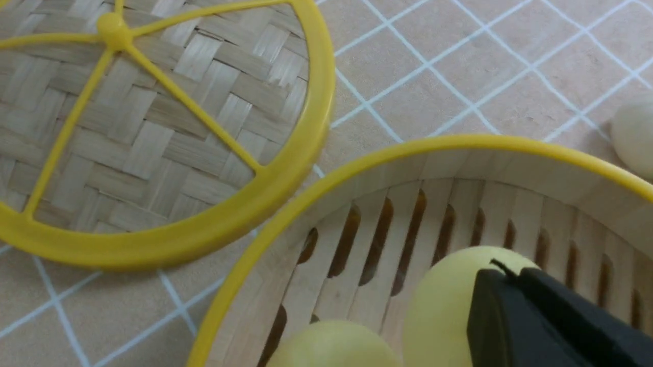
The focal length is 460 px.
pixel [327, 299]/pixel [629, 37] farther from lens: Pixel [629, 37].
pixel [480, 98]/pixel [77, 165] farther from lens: Pixel [480, 98].
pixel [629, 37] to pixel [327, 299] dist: 26.5 cm.
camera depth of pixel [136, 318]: 22.5 cm.
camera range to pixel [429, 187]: 23.9 cm.
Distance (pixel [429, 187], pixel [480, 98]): 8.2 cm.
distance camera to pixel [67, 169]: 23.2 cm.
